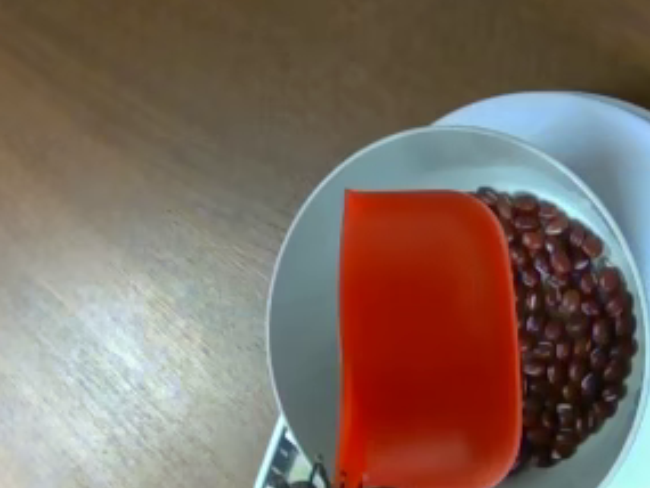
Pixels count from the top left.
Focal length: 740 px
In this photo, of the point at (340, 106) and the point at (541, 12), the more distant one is the point at (340, 106).
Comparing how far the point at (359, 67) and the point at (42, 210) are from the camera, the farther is the point at (42, 210).
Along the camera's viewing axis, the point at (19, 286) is 47.4 centimeters out.
